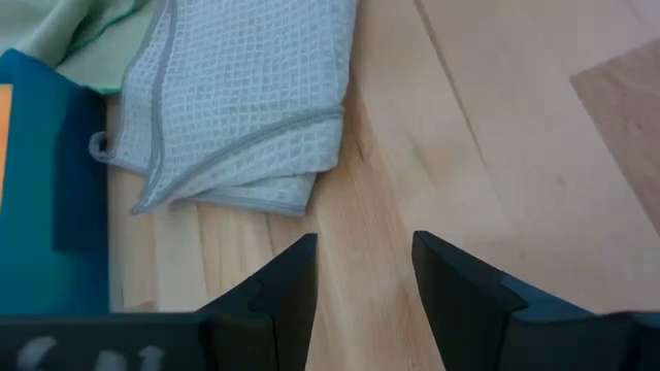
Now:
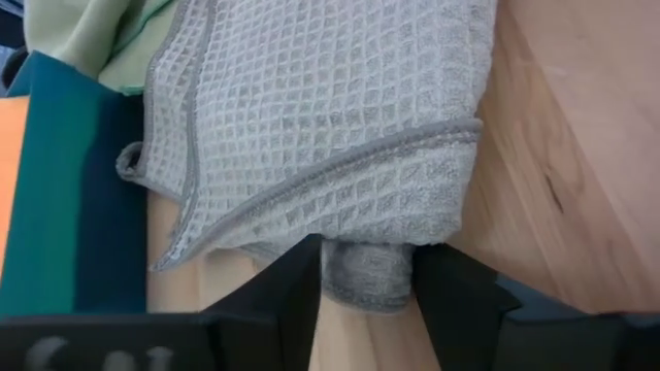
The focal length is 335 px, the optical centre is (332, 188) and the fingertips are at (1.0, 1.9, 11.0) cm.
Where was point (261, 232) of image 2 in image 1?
[217, 176]
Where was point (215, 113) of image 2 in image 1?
[178, 104]
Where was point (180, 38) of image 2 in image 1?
[148, 51]
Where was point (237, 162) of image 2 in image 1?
[196, 137]
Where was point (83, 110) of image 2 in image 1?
[55, 99]
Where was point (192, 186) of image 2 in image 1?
[158, 158]
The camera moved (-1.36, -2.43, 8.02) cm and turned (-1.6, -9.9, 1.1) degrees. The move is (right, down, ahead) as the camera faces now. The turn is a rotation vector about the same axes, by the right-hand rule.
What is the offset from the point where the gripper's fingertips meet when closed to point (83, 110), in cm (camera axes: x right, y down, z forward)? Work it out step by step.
Same point in image 1: (55, 99)
Lens distortion: small
Without the rotation = (55, 99) rotated by (1.6, 9.9, -1.1) degrees = (138, 104)
Parallax in x = 138 - 83 = 55 px
Pixels from centre = 138 - 332 = -194 px
Depth = (focal length * move right - pixels from centre * move ahead) / parallax = (335 * (-1.36) - (-194) * 8.02) / 55 = (-455.6 - (-1555.88)) / 55 = 1100.28 / 55 = 20.0 cm
Right of the camera ≈ -15.1 cm
Down from the camera ≈ -4.7 cm
From the fingertips = (right, down, depth) - fingertips = (-15.1, -4.7, 20.0) - (1.0, 1.9, 11.0) = (-16.1, -6.6, 9.0) cm
Between the fingers? no
